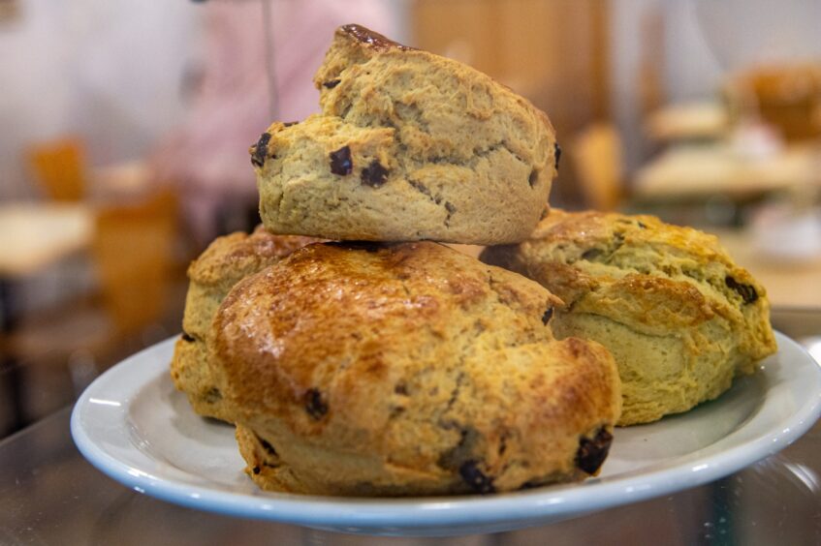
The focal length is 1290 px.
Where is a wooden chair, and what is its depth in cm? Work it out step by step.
Location: (114, 304)
Edges: (29, 414), (174, 197)
Size in pixels = √((174 − 29)² + (414 − 197)²) = 261 px
Actual size ≈ 80.1 cm
Depth = focal length × actual size / size in pixels = 1290 × 80.1 / 261 = 395.9 cm
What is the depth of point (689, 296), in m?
2.255
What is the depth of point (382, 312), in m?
2.121
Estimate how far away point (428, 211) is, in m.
2.189
